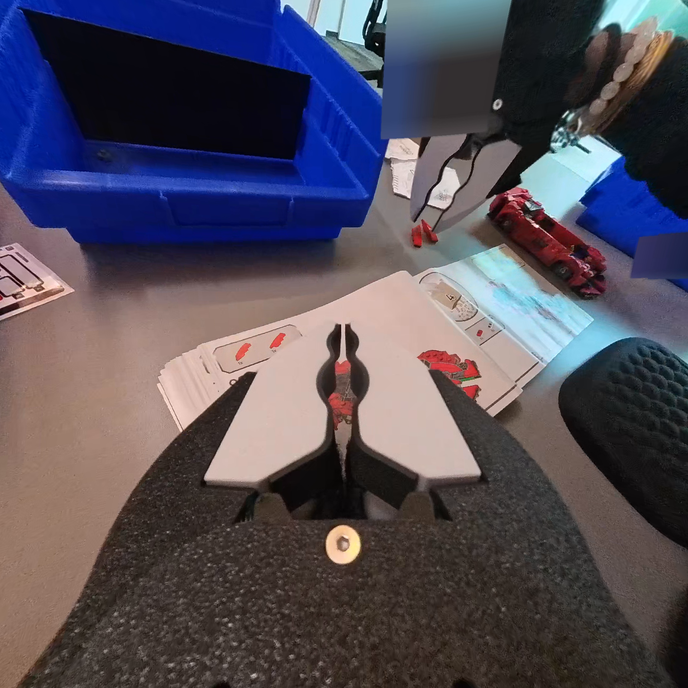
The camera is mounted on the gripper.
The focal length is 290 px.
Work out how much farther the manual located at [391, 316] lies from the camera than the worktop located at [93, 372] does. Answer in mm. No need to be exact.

64 millimetres

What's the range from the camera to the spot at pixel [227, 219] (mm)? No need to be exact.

190 millimetres

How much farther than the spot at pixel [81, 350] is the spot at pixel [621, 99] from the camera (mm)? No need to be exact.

69 millimetres

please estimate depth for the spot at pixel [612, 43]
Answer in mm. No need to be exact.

207 millimetres

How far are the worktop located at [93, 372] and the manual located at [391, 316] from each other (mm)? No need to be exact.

177 millimetres

